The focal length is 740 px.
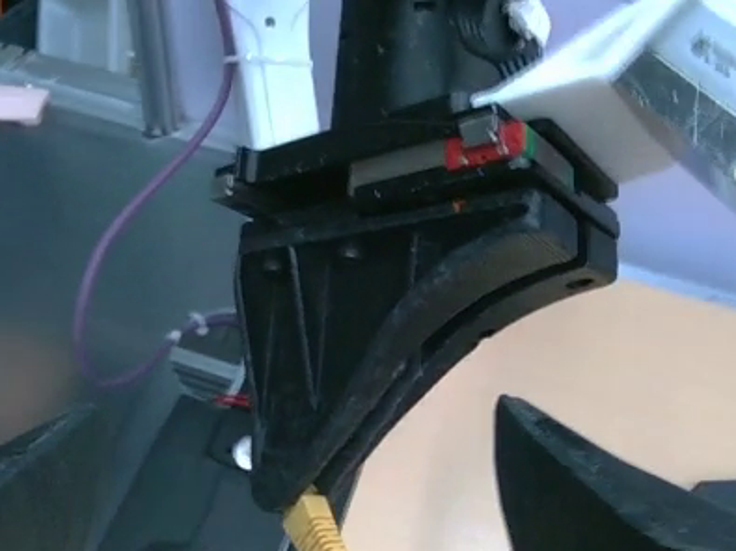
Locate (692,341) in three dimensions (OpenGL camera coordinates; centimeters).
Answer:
(29.5, -6.1, -68.4)

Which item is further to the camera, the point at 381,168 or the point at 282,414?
the point at 282,414

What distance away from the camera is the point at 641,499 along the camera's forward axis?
92 millimetres

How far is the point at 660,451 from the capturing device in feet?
1.975

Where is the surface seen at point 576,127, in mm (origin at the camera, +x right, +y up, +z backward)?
(48, 34, -174)

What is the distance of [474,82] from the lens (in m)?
0.209

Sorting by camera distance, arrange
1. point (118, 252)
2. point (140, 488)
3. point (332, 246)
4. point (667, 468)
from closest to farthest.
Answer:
point (332, 246) < point (140, 488) < point (667, 468) < point (118, 252)

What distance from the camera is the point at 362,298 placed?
199mm

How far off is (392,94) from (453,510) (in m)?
0.414

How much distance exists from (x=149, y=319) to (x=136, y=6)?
30.7 centimetres

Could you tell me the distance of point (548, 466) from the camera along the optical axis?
110 millimetres

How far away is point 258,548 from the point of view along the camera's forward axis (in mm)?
508

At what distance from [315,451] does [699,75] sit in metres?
0.133

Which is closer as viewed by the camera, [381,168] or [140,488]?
[381,168]

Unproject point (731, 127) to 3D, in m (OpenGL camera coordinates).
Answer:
(0.067, 0.027, -0.142)

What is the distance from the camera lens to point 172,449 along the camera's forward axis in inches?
21.58

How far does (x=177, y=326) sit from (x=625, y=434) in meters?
0.386

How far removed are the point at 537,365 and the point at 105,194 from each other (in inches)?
17.53

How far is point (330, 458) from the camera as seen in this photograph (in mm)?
213

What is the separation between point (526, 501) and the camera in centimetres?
12.1

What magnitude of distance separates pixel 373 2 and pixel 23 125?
687mm

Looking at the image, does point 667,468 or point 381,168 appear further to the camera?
point 667,468

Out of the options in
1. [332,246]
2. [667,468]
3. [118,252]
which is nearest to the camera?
[332,246]
